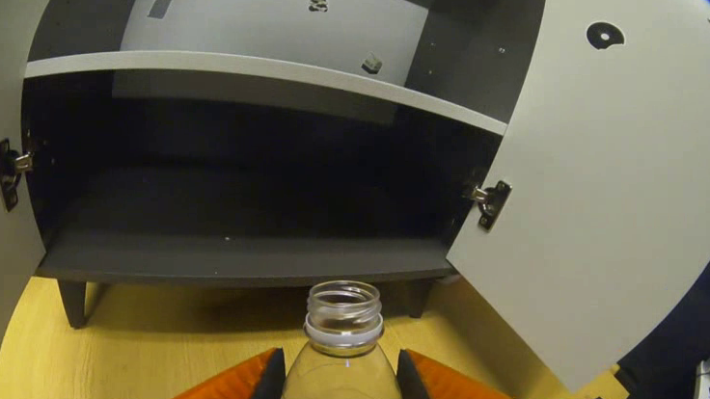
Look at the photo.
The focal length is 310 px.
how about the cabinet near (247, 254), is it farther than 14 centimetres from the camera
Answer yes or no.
yes
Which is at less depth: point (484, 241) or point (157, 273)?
point (157, 273)
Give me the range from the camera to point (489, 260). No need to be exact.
30 centimetres
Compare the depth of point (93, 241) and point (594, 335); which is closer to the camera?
point (594, 335)
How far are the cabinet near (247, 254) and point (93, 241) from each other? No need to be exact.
16 centimetres
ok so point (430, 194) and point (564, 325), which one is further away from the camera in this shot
point (430, 194)
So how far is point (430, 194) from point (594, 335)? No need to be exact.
30 centimetres
